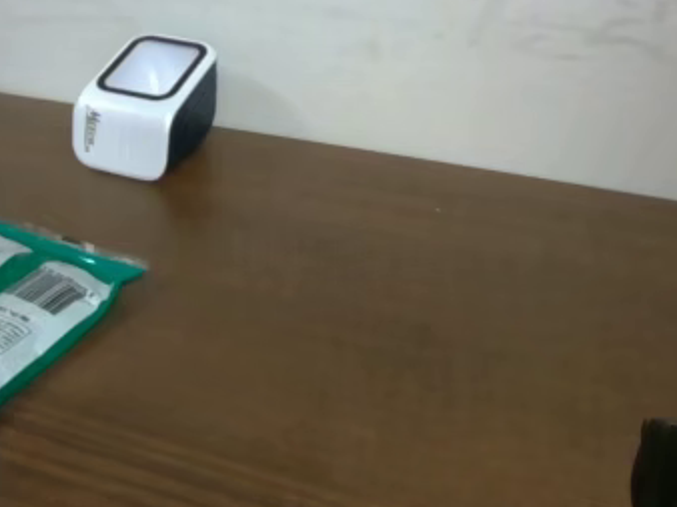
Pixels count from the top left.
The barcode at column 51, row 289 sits 31 centimetres from the gripper's fingertips.
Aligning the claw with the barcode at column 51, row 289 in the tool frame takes 14 centimetres left and 12 centimetres down.
